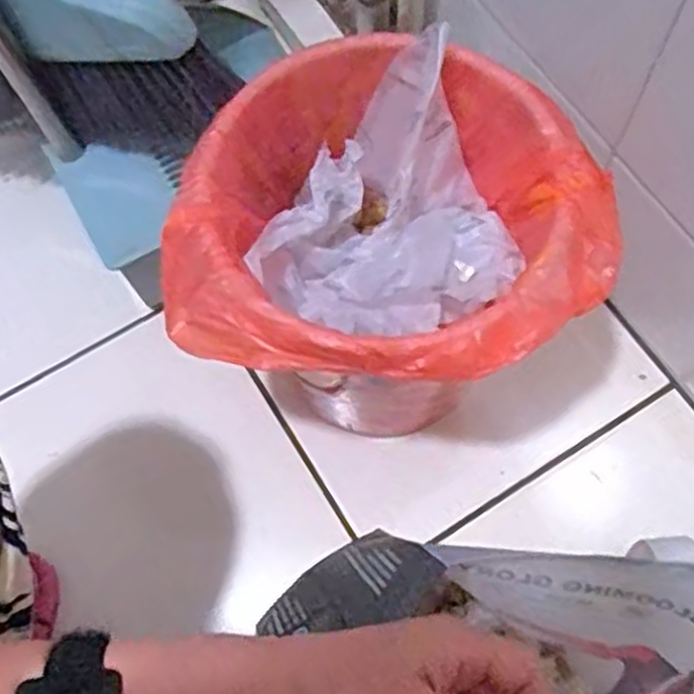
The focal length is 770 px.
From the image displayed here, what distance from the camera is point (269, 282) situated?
1.772ft

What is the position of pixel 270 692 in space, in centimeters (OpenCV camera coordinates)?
(-2.8, 12.7, 28.0)

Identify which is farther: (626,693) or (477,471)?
(477,471)

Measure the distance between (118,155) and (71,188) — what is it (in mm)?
50

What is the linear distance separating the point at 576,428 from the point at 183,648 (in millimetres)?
439

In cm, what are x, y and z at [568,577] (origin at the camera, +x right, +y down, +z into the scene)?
(12.6, 13.1, 43.0)

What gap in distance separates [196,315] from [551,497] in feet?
1.113

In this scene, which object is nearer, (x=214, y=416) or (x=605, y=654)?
(x=605, y=654)

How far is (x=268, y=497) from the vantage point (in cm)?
76.1

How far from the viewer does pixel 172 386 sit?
2.393ft

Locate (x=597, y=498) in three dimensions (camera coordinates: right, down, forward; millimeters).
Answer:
(207, 125, 627)

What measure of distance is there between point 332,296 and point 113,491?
0.266 m

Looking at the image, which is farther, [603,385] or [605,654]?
[603,385]

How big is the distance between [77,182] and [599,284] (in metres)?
0.434

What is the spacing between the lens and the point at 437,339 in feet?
1.364

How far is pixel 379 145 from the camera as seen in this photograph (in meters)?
0.541

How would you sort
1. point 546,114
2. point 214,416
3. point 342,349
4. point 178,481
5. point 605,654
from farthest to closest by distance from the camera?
point 214,416
point 178,481
point 605,654
point 546,114
point 342,349

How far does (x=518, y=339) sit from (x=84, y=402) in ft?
1.460

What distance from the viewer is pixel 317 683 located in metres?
0.284

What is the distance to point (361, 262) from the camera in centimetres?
49.1

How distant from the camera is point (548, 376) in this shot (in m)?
0.657

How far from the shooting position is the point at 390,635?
30.2 cm

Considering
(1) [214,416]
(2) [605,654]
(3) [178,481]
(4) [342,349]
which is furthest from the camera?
(1) [214,416]
